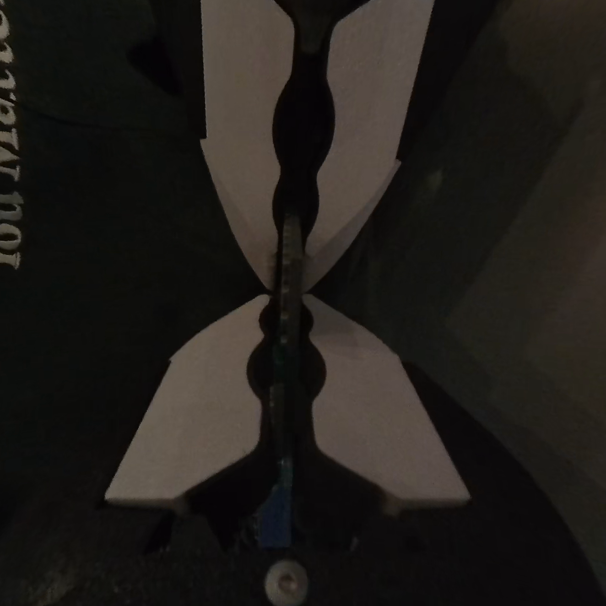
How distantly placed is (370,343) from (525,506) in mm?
50

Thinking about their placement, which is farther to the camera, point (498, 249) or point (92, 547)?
point (498, 249)

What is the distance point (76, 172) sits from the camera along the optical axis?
0.566 feet

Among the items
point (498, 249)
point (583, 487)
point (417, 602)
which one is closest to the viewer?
point (417, 602)

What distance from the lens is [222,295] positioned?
207mm

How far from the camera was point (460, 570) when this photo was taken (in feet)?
0.163

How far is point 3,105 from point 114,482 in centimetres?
17.8

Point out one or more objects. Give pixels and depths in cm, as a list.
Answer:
- blue brick (275, 520): 14.0 cm
- plate (292, 246): 11.3 cm

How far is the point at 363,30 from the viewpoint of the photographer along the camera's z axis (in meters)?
0.110

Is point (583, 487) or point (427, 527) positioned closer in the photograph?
point (427, 527)

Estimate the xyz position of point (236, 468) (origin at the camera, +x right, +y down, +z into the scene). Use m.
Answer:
(-0.013, 0.031, 0.066)

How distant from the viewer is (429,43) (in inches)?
4.38

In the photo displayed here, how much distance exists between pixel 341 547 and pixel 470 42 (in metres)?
0.212

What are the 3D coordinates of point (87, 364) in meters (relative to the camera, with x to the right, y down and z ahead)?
(-0.112, 0.033, 0.183)

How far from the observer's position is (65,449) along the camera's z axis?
7.31 inches

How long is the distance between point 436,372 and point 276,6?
0.459 feet

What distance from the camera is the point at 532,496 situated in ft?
0.210

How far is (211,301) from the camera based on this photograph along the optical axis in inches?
8.06
